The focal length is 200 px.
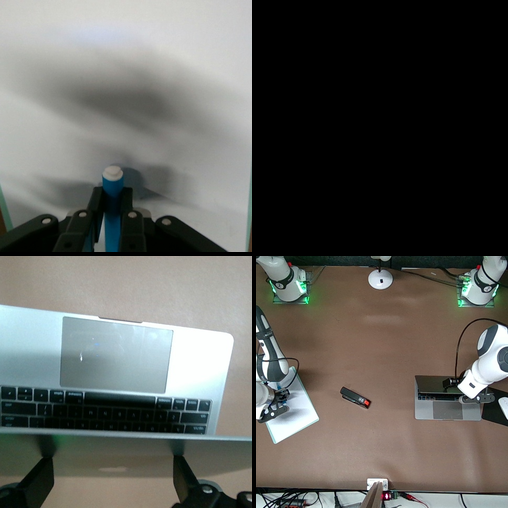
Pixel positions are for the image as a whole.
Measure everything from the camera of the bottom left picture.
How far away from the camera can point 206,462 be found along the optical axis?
0.585ft

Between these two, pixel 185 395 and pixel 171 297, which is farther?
pixel 185 395

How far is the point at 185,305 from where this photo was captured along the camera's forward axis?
25.9 cm

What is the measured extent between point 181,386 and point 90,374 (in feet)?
0.40

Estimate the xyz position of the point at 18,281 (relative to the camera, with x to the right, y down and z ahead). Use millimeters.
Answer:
(-122, -113, 230)

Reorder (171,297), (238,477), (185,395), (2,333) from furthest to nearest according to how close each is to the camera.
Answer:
(238,477), (185,395), (171,297), (2,333)

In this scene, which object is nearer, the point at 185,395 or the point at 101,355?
the point at 101,355

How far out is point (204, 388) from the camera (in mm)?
278

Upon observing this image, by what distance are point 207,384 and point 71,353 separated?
0.18m

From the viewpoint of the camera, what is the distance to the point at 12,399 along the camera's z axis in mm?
248

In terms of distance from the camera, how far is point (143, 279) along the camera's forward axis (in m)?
0.25

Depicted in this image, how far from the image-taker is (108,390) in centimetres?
26.2

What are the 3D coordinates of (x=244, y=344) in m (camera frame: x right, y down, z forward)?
(0.165, -0.051, 0.279)

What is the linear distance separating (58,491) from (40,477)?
0.617 feet

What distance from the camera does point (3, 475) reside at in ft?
0.88

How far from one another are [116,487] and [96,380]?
162 mm

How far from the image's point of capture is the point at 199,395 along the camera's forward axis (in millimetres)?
279
